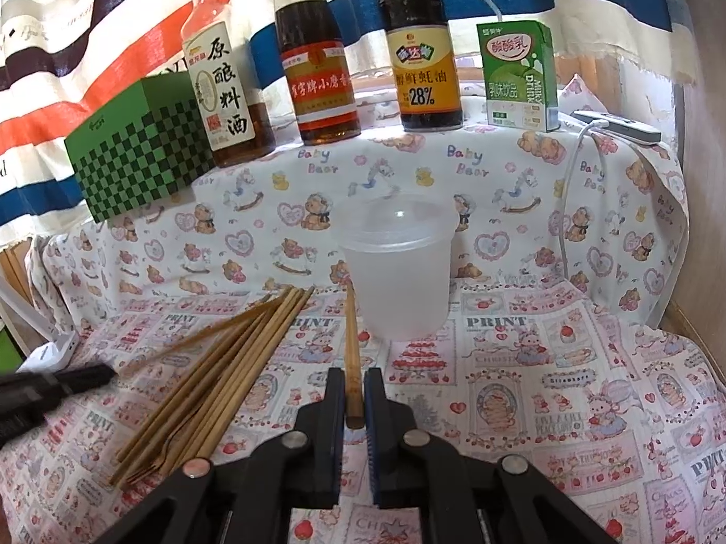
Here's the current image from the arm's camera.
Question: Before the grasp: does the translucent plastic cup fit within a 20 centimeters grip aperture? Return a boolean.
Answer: true

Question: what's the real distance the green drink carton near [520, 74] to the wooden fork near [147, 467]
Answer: Around 44.8 centimeters.

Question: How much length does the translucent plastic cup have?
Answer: My estimate is 13.1 centimeters.

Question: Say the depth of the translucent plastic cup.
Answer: That's 21.7 centimeters.

